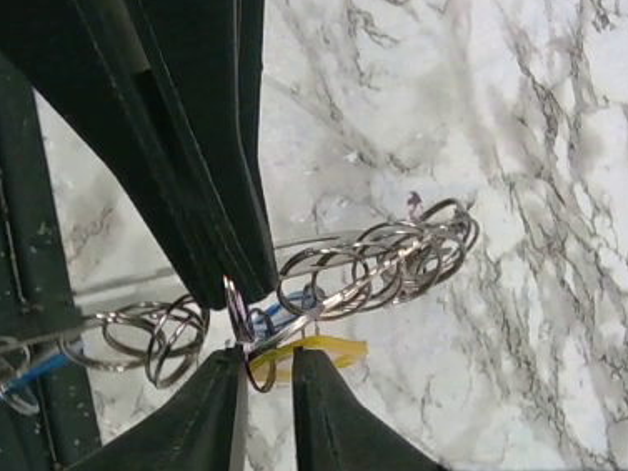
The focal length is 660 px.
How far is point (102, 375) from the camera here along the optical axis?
367 mm

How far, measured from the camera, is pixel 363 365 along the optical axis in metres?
0.39

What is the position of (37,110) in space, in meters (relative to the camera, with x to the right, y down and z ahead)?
(-0.160, -0.072, 0.377)

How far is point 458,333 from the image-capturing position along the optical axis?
1.307 ft

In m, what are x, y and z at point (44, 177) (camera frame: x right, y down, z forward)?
(-0.156, -0.034, 0.375)

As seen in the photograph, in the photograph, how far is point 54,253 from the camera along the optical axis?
0.37 meters

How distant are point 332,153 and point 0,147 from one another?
0.19 m

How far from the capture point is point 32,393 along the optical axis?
1.194 ft

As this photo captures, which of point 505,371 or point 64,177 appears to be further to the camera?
point 505,371

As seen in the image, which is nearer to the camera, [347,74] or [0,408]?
[0,408]

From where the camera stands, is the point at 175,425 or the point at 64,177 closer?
the point at 175,425

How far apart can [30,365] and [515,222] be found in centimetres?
30.2

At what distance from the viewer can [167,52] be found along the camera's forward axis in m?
0.10

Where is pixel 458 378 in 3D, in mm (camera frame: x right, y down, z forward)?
(88, 88, 396)

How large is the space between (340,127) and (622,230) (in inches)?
7.53

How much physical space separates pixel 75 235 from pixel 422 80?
0.23m

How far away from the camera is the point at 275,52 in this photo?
39.7 centimetres

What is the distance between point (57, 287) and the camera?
1.216 ft

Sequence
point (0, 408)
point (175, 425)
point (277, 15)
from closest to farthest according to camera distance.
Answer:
point (175, 425), point (0, 408), point (277, 15)

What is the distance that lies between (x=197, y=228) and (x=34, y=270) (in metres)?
0.29

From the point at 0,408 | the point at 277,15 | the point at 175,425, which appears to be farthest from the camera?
the point at 277,15

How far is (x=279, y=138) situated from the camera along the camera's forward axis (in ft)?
1.29

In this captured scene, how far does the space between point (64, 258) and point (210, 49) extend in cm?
30.6
